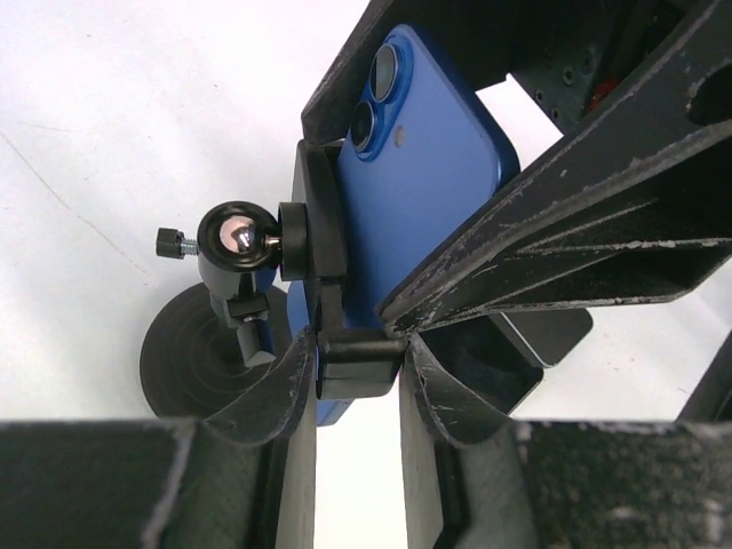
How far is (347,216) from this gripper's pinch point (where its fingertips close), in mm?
39

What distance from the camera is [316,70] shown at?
0.41 meters

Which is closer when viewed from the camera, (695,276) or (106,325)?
(695,276)

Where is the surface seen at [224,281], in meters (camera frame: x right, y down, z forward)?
(-0.048, 0.001, 0.146)

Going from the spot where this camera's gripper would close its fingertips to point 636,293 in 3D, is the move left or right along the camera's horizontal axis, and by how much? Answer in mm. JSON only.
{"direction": "right", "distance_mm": 71}

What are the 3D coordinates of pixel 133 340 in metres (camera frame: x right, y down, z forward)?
(-0.153, 0.040, 0.286)

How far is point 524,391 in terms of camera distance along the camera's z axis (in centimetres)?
33.2

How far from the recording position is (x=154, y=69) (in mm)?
373

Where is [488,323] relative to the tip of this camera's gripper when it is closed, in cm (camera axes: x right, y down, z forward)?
(9.4, 1.7, 19.6)

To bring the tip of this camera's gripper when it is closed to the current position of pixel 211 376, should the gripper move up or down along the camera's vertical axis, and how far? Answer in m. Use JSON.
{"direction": "down", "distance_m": 0.043}

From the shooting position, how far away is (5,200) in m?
0.30

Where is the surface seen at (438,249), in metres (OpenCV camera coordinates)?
(0.015, -0.006, 0.101)

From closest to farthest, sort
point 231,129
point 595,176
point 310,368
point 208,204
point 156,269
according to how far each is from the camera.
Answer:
1. point 595,176
2. point 310,368
3. point 156,269
4. point 208,204
5. point 231,129

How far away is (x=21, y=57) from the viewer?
346mm

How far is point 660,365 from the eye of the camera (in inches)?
14.88

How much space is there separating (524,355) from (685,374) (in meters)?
0.16

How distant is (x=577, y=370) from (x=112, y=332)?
0.34m

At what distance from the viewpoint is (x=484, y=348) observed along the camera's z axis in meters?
0.34

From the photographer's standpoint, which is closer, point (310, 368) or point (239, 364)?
point (310, 368)

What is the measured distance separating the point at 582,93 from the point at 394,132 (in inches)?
2.31

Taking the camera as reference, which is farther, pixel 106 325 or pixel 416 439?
pixel 106 325

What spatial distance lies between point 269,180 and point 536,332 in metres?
0.24

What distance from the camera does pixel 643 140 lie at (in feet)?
0.24

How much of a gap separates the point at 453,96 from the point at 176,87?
1.132ft

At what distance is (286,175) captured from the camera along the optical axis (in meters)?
0.36

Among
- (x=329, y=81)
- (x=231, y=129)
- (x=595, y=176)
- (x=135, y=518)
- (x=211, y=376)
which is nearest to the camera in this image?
(x=135, y=518)

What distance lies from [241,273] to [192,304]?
16.7cm
